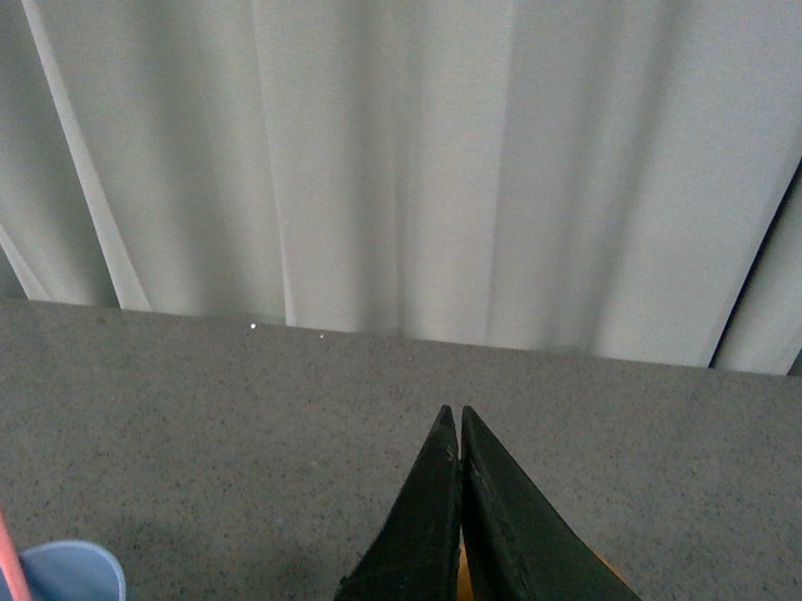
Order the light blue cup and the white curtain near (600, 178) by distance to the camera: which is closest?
the light blue cup
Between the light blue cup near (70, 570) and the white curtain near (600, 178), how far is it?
around 44.9 centimetres
